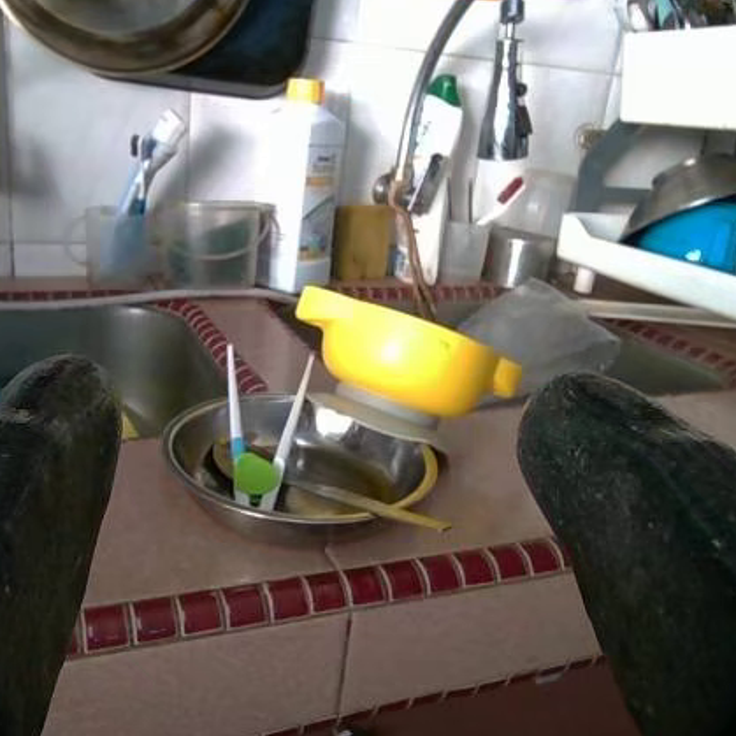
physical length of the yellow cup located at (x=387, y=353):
11.7 centimeters.
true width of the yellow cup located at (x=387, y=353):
4.8 centimeters.
